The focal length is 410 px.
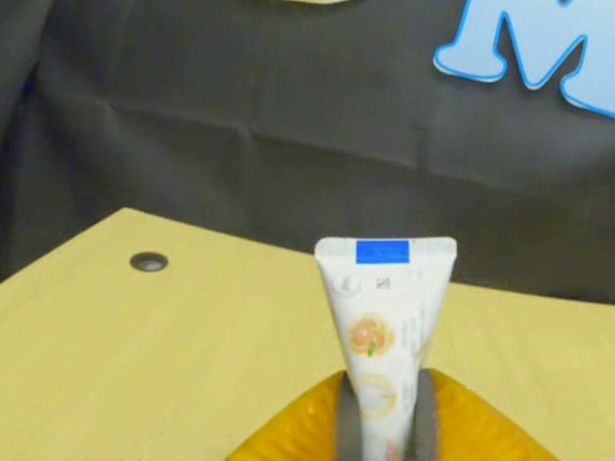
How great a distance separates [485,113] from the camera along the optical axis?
55.5 cm

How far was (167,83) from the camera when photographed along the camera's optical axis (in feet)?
2.138

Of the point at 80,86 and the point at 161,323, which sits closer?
the point at 161,323

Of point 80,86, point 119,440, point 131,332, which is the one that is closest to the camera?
point 119,440

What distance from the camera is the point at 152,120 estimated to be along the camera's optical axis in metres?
0.684

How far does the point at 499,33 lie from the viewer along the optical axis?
0.500 metres

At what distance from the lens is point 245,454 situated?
8.9 cm

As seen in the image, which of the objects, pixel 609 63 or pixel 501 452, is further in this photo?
pixel 609 63

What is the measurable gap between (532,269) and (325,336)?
0.414 metres

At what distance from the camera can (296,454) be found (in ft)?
0.292

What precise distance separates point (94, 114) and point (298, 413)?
80.1 cm

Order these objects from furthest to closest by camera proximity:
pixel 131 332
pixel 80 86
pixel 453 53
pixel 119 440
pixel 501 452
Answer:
pixel 80 86, pixel 453 53, pixel 131 332, pixel 119 440, pixel 501 452

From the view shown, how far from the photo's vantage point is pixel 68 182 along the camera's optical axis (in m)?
0.780

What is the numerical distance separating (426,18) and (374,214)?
0.371 m

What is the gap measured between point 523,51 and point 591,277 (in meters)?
0.480

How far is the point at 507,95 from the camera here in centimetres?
53.6

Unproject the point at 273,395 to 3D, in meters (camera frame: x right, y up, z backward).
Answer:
(-0.039, -0.181, -0.363)

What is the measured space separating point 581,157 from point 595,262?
0.228m

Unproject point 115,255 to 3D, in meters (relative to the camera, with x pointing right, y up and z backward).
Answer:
(-0.284, -0.044, -0.546)

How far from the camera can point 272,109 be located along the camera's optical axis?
0.631 m

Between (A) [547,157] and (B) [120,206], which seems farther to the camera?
(B) [120,206]

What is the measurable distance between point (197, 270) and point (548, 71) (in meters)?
0.633

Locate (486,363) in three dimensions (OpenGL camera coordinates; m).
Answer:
(0.217, -0.194, -0.447)
